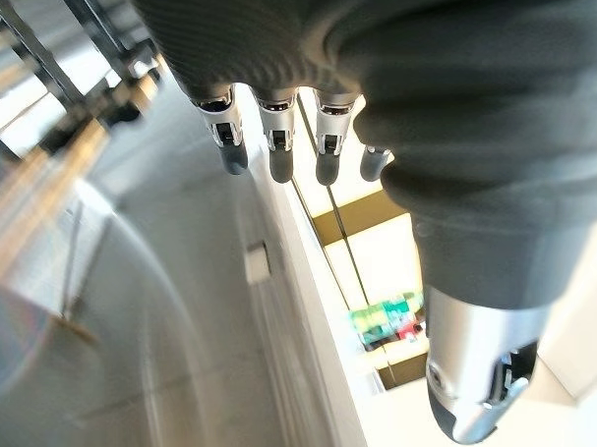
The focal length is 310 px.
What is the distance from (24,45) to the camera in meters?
0.192

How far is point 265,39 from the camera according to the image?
6.8cm

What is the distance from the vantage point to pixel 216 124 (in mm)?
138

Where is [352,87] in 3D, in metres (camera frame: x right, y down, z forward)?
(0.011, -0.028, 0.065)

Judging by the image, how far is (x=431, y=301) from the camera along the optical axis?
0.223 feet

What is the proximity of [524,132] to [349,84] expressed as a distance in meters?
0.033

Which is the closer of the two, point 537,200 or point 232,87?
point 537,200

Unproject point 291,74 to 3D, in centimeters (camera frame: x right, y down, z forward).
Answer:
(-0.2, -3.6, 7.8)

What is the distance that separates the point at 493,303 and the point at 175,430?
8.03 inches

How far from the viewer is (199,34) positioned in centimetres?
7.2

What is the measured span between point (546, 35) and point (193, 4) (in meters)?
0.061

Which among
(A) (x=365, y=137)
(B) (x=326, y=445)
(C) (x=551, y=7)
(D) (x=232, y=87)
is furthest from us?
(B) (x=326, y=445)

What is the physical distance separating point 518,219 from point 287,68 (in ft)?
0.192

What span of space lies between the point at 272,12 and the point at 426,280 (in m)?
0.062

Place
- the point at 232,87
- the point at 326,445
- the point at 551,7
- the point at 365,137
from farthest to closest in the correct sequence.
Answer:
1. the point at 326,445
2. the point at 232,87
3. the point at 365,137
4. the point at 551,7

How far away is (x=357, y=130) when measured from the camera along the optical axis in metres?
0.066

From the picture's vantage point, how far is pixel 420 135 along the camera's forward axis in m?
0.052

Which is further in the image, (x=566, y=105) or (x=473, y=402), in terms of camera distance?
(x=473, y=402)

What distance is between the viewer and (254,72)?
80 millimetres

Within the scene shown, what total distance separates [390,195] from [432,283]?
2.1 cm

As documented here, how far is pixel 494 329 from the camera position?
0.059 m

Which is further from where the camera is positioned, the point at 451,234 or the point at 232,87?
the point at 232,87

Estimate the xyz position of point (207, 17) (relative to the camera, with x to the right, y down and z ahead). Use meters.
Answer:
(-0.019, -0.042, 0.067)
